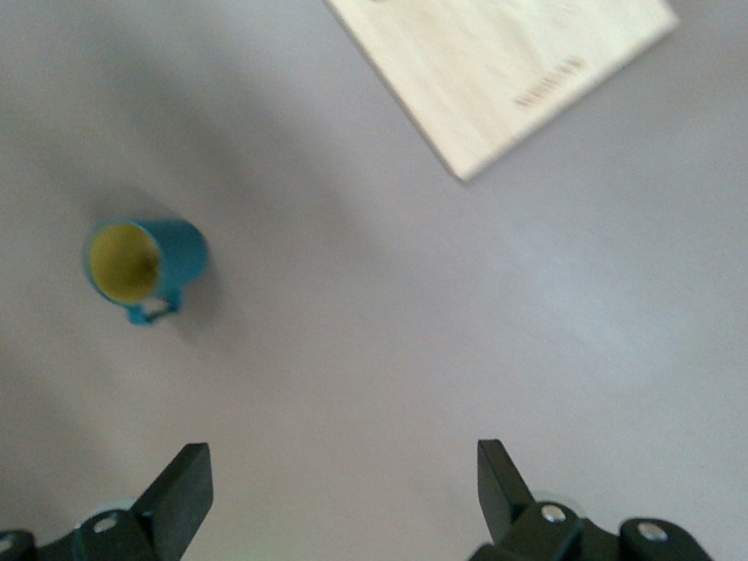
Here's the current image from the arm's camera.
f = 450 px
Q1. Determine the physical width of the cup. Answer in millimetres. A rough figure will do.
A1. 113 mm

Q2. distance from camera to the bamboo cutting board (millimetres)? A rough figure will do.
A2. 433 mm

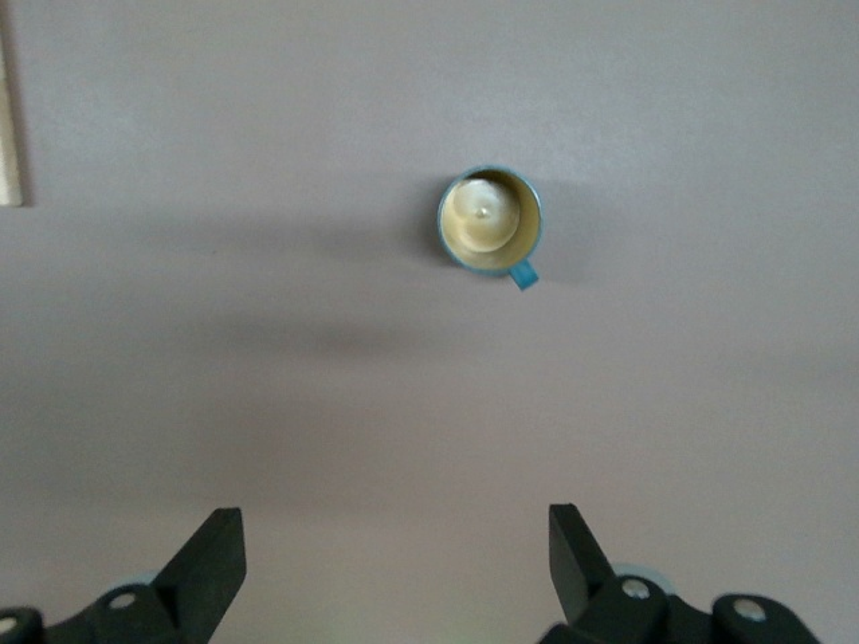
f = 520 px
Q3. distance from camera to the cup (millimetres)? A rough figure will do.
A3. 487 mm

